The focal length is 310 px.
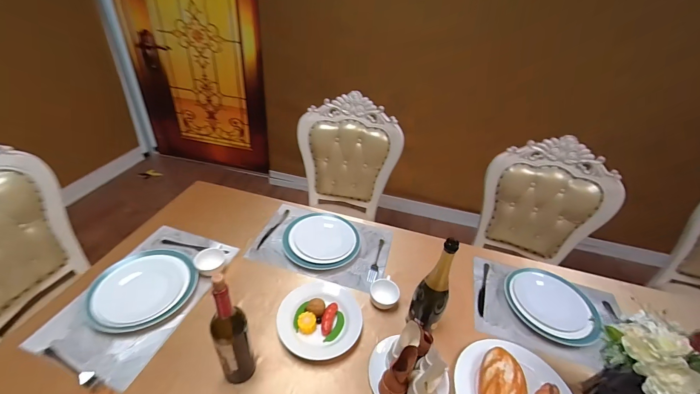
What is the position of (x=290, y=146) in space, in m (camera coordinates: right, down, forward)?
(-0.490, -0.420, 2.548)

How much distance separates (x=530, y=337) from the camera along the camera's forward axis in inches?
36.03

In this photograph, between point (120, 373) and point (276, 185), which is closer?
point (120, 373)

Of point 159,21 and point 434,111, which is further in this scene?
point 159,21

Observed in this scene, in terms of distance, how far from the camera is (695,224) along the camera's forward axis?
1.863 m

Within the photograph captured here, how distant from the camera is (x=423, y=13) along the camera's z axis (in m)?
1.360

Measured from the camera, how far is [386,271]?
1080mm

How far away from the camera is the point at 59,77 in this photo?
1974 mm

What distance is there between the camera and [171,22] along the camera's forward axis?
224.5 cm

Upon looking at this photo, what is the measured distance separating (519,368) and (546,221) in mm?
983

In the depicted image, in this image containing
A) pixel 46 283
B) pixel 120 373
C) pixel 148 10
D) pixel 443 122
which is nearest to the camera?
pixel 120 373

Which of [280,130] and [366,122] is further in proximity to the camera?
[280,130]

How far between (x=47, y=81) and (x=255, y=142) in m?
1.331

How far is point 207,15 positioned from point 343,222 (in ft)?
6.546

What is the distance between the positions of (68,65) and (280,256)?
84.95 inches

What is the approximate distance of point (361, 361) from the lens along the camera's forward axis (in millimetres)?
775

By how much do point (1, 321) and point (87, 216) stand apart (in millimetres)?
1420

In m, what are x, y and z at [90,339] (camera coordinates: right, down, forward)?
(-0.651, 0.356, 0.775)

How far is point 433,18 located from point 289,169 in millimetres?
1651

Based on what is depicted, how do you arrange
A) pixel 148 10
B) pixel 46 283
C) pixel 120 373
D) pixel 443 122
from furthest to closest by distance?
pixel 148 10 > pixel 443 122 > pixel 46 283 > pixel 120 373

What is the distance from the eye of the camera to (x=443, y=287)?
758mm

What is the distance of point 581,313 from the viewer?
3.209 ft

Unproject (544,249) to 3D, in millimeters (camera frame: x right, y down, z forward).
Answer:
(1020, 274, 1621)
